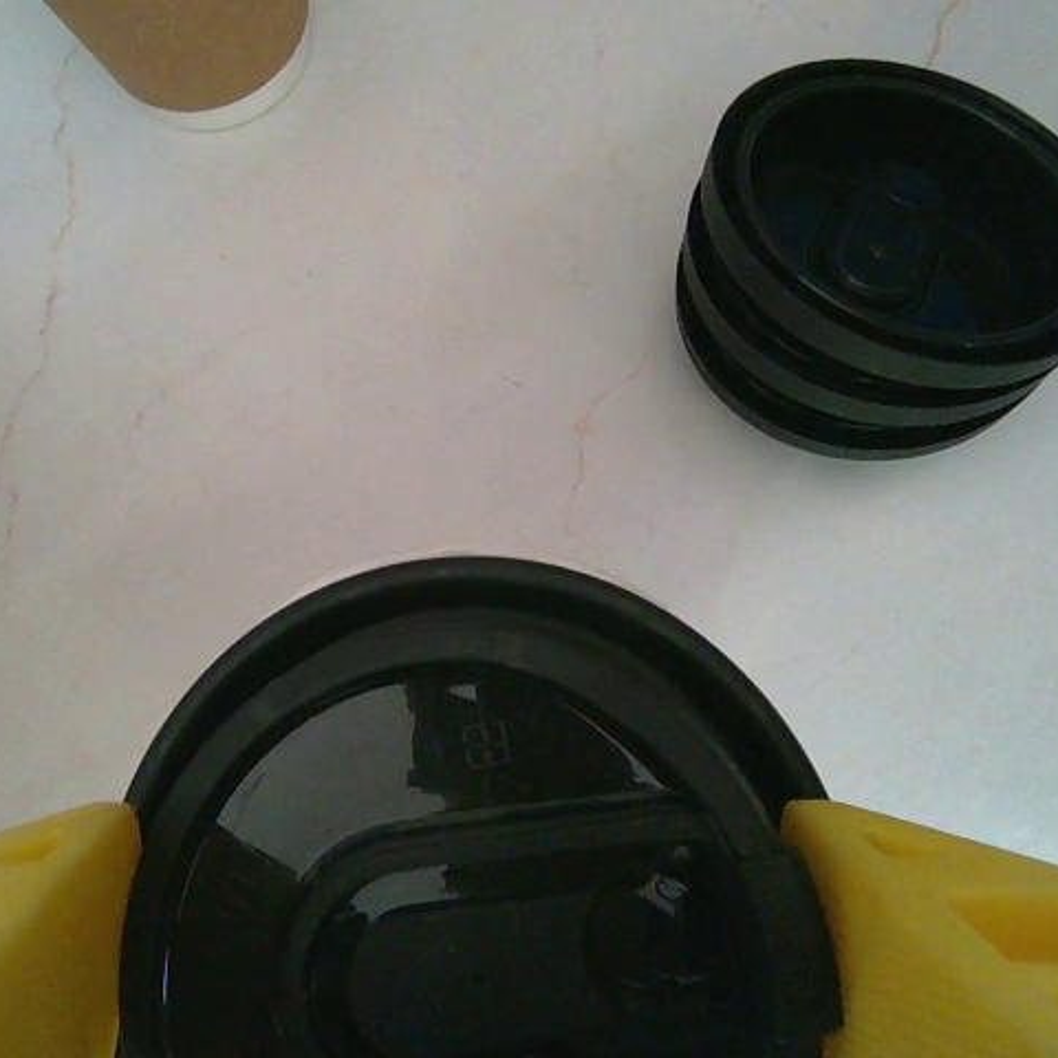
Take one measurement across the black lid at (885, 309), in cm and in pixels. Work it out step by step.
Physical span ≈ 9.2 cm
Endpoints: (836, 453), (963, 84)
Span in the image = sqrt((963 - 836)^2 + (453 - 84)^2) = 390 px
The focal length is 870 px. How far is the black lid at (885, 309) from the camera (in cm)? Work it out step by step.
Depth = focal length * physical span / span in the image = 870 * 9.2 / 390 = 20.5 cm
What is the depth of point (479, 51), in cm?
26.2
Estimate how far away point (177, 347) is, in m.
0.25
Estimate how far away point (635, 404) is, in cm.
23.2
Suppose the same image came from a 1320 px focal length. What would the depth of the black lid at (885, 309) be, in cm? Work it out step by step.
Depth = focal length * physical span / span in the image = 1320 * 9.2 / 390 = 31.1 cm
